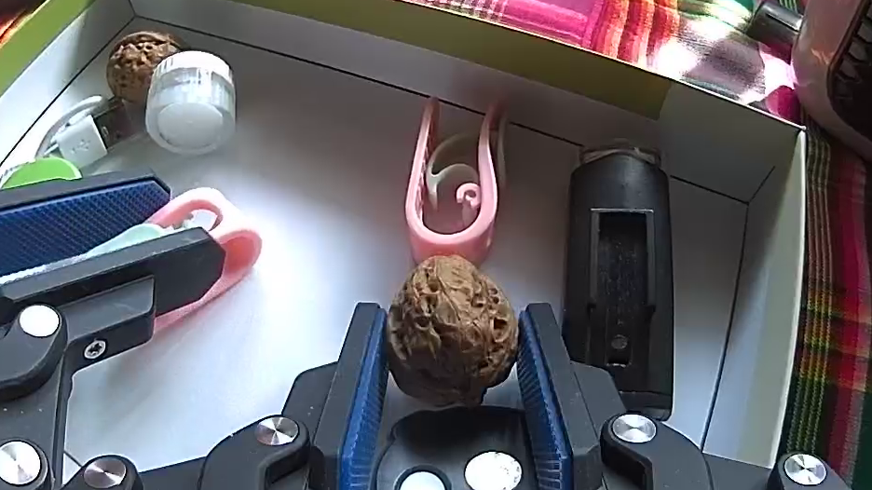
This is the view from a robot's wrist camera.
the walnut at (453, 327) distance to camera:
4.0 inches
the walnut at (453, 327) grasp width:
1.0 inches
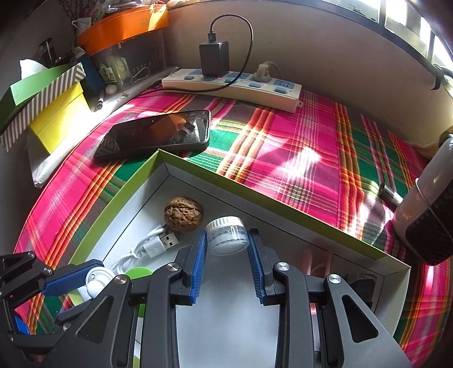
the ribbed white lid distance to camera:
4.3 inches
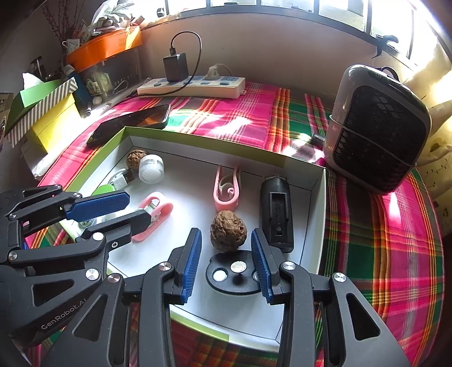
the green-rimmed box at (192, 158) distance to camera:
7.6 inches
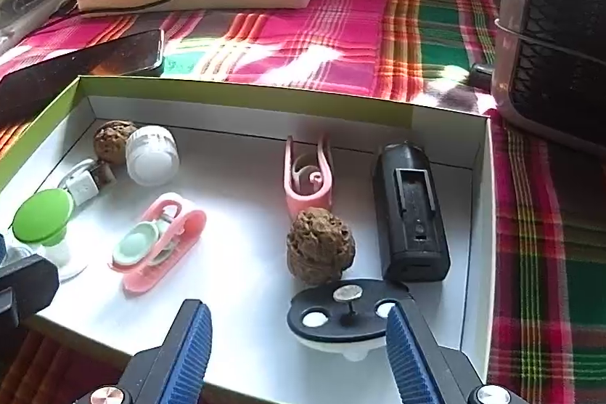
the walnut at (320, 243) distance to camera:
6.5 inches
